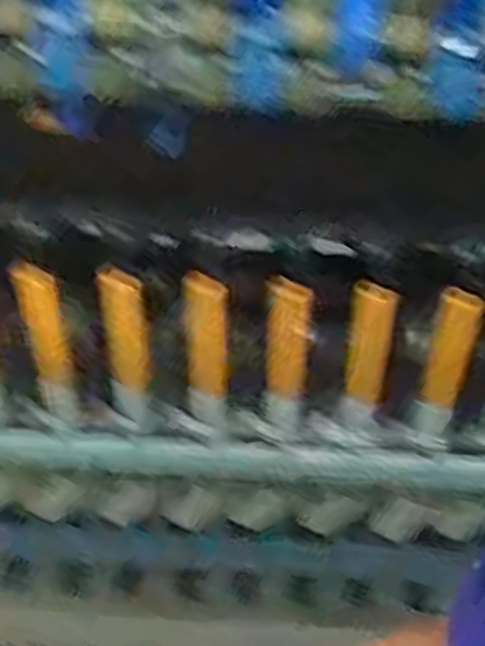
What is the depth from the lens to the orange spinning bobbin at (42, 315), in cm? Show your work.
Edge pixels: (29, 263), (61, 382)
True span across the line of sight ~ 10.5 cm
Apparent span = sqrt((61 - 29)**2 + (382 - 263)**2) = 123 px
Focal length ~ 900 px
Depth = focal length * true span / apparent span = 900 * 10.5 / 123 = 76.8 cm
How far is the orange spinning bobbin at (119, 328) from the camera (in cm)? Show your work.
Edge pixels: (117, 268), (135, 389)
True span across the line of sight ~ 10.4 cm
Apparent span = sqrt((135 - 117)**2 + (389 - 268)**2) = 122 px
Depth = focal length * true span / apparent span = 900 * 10.4 / 122 = 76.7 cm
